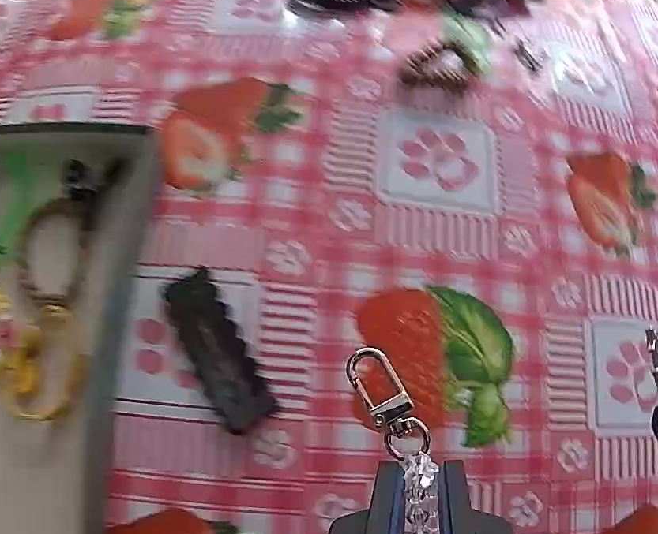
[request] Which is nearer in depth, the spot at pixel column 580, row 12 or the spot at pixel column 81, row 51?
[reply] spot at pixel column 81, row 51
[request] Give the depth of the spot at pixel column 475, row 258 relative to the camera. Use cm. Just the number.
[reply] 26.0
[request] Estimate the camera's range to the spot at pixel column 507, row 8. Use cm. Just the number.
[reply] 35.8
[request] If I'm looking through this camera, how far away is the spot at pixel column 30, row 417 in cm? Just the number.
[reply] 19.9
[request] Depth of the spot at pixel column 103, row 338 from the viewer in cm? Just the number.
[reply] 19.5
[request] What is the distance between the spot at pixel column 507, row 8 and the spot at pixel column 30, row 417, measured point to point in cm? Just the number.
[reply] 44.1
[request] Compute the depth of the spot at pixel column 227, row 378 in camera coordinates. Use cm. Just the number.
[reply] 21.6
